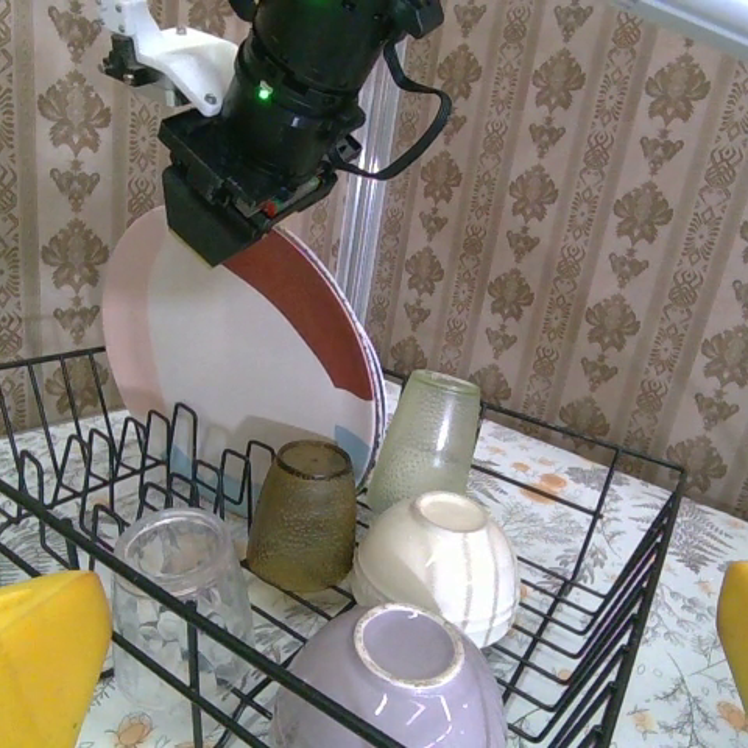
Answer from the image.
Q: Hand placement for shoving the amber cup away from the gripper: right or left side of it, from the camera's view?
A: Right
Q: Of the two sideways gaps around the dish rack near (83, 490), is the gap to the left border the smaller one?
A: Yes
